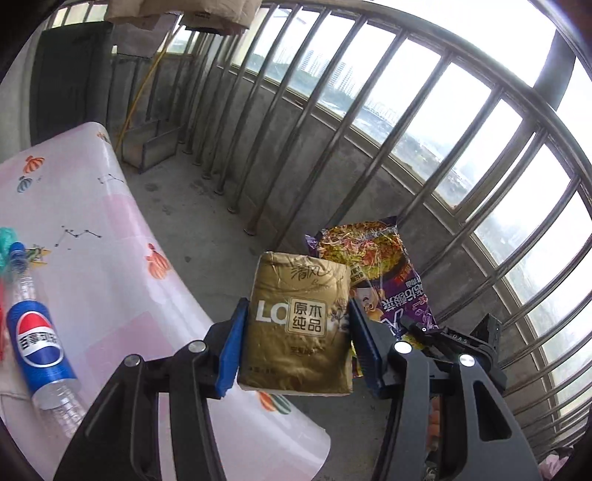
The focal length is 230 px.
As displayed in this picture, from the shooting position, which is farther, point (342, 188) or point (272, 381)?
point (342, 188)

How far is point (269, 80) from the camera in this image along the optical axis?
720mm

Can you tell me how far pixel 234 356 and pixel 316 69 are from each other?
2.738 ft

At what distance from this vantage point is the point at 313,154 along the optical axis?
31.64 inches

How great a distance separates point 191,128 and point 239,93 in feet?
1.649

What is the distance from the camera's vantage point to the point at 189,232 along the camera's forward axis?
874 millimetres

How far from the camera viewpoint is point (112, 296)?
0.612ft

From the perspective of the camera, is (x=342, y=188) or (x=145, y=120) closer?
(x=342, y=188)

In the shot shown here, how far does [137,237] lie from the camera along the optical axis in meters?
0.252

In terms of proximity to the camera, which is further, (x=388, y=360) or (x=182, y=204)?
(x=182, y=204)

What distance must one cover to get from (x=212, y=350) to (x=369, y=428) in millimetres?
889

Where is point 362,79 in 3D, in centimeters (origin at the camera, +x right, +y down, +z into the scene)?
(19.5, -49.7, 51.2)

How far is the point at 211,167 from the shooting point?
1.120 m

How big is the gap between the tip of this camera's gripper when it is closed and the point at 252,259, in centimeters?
81.9

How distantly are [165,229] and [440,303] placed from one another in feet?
3.543

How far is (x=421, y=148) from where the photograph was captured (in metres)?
0.532

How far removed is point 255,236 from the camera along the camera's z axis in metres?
1.020

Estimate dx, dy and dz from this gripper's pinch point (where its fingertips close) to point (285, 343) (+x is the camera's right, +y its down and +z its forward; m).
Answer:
(-0.005, 0.007, -0.035)

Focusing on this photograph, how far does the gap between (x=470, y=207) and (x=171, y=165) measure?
141.1 cm

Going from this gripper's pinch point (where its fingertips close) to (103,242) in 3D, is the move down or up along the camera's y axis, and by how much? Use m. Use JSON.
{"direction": "up", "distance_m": 0.043}

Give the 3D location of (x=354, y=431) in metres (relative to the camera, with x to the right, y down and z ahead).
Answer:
(0.206, 0.647, 0.596)

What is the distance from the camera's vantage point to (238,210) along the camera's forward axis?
1.070m

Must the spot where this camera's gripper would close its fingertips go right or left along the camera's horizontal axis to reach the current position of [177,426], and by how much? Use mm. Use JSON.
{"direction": "left", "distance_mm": 31}

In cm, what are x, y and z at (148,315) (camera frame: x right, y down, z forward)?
(-15.7, 7.1, 19.9)

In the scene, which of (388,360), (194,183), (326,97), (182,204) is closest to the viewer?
(388,360)

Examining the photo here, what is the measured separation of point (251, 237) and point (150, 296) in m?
0.803

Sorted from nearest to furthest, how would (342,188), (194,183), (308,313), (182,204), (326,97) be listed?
(308,313) → (326,97) → (342,188) → (182,204) → (194,183)
